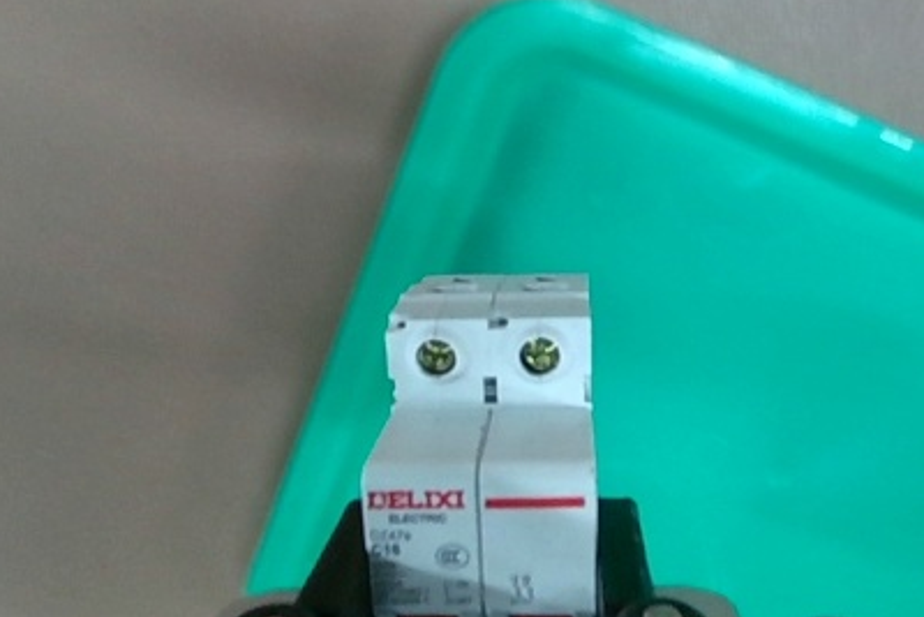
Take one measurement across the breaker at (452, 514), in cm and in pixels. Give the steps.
Real size ~ 3.6 cm
Edges: (363, 516), (597, 512)
Apparent size = sqrt((597 - 363)**2 + (516 - 512)**2) = 234 px
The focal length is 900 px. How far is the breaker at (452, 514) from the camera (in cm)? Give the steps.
Distance = focal length * real size / apparent size = 900 * 3.6 / 234 = 13.8 cm
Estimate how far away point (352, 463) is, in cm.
30.7
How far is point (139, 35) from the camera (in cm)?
29.1
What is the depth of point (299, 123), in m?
0.298
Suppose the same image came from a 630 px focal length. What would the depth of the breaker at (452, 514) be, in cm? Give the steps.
Distance = focal length * real size / apparent size = 630 * 3.6 / 234 = 9.7 cm
